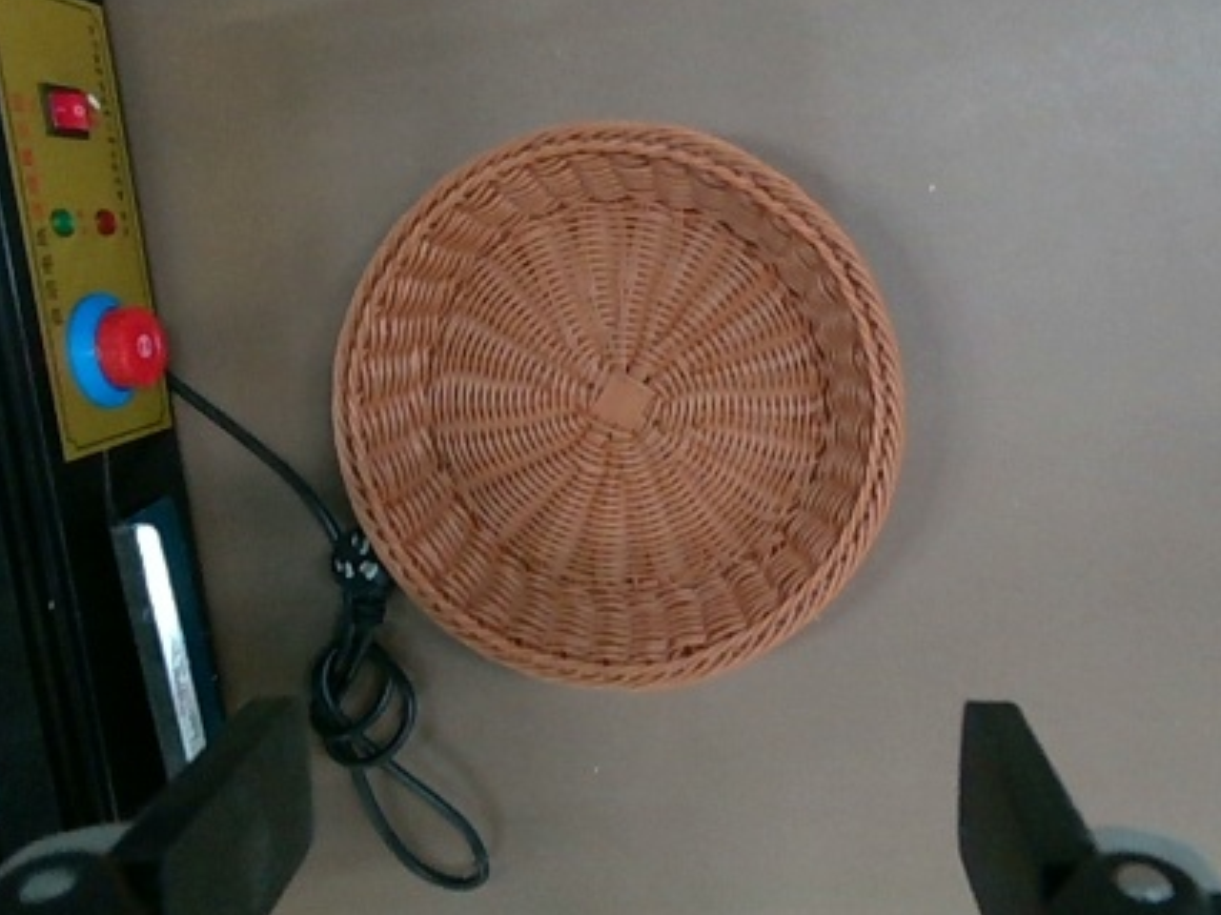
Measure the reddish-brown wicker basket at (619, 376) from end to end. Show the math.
Physical size ≈ 28.9 cm
Endpoints: (335, 404), (902, 404)
Size in pixels = 902 - 335 = 567 px
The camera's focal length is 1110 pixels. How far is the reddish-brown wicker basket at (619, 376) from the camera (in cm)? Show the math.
Distance from the camera = focal length × physical size / size in pixels = 1110 × 28.9 / 567 = 56.6 cm
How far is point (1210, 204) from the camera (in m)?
0.59
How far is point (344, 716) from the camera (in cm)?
63.2
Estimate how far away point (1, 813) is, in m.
0.52
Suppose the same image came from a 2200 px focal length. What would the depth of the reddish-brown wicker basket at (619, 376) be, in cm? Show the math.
Distance from the camera = focal length × physical size / size in pixels = 2200 × 28.9 / 567 = 112.1 cm
